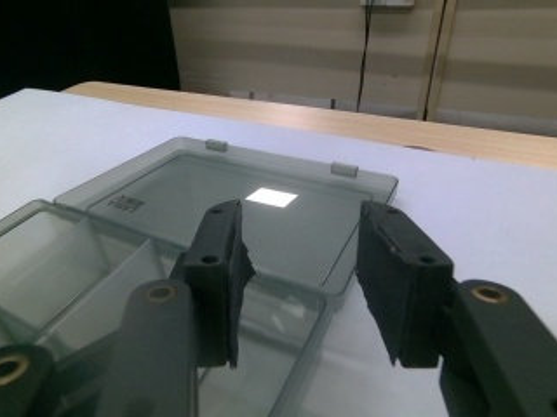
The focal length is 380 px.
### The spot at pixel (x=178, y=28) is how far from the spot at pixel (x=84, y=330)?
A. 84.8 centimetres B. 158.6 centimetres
B.

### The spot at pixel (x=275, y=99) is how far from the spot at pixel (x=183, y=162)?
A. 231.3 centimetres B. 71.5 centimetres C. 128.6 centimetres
C.

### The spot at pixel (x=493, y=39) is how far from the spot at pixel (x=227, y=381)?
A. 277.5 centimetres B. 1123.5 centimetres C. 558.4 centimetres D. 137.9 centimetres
D.

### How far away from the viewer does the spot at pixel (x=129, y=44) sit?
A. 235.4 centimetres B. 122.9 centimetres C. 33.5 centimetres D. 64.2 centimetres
B.

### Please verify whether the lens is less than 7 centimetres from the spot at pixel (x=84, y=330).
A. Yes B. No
B.

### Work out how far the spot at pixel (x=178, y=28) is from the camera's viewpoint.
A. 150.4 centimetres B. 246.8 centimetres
A.

